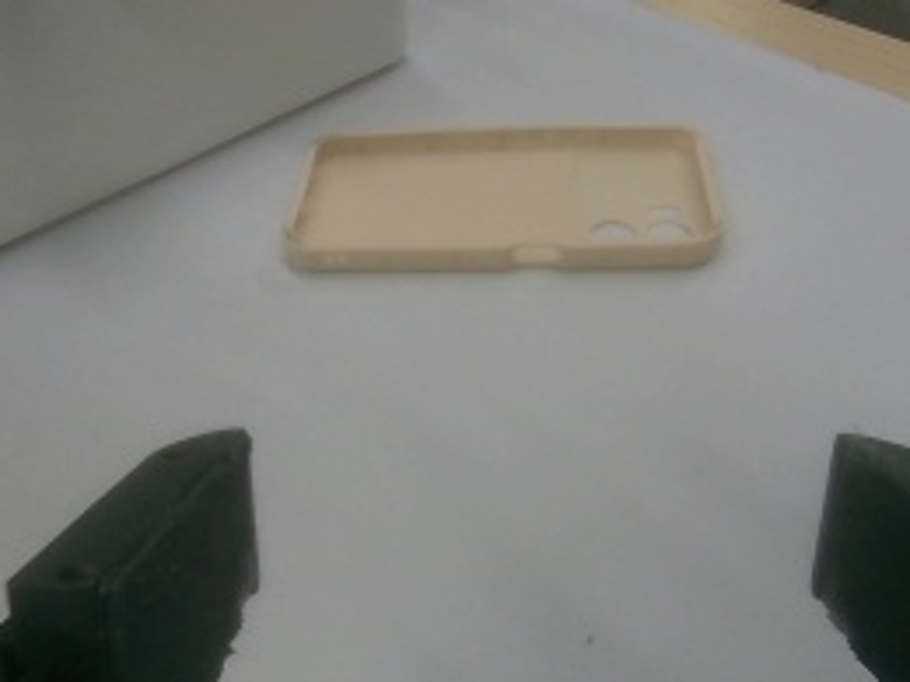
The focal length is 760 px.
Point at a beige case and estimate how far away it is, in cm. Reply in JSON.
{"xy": [488, 201], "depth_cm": 30.6}
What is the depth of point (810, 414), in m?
0.231
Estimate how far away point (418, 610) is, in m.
0.203
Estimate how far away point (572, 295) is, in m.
0.272
